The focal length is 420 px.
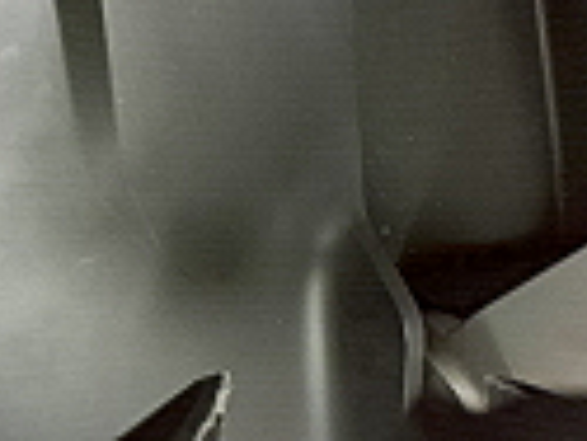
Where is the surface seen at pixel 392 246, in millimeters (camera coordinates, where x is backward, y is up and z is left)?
(-269, -17, -63)

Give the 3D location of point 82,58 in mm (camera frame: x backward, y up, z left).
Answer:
(-173, 67, 88)

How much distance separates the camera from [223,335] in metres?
0.206

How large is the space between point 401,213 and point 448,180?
0.044m

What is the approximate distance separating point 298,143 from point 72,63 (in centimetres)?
10.5

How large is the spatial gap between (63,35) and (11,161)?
5.5 cm

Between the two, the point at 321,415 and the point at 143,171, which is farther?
the point at 321,415

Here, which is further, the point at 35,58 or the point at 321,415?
the point at 321,415

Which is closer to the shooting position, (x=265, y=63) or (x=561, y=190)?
(x=265, y=63)

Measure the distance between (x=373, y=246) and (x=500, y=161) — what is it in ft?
0.477

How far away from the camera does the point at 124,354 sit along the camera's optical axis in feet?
0.623

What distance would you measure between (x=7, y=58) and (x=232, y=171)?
0.327 ft

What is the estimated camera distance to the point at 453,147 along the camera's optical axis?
11.31 inches

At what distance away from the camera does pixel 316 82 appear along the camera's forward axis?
215 millimetres

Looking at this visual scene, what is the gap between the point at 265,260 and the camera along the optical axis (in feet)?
0.693

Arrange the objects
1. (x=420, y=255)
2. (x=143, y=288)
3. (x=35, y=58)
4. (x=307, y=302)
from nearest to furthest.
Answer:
(x=35, y=58) → (x=143, y=288) → (x=307, y=302) → (x=420, y=255)

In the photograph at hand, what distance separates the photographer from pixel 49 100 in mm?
170

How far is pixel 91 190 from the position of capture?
180 mm

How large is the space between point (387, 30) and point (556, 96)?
14.4 centimetres

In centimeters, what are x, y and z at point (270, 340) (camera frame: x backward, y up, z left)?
(-21.5, -6.2, 1.2)

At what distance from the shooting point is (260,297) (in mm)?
211

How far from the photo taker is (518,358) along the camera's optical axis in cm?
18.3

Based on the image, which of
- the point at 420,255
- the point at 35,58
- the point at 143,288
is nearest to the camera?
the point at 35,58
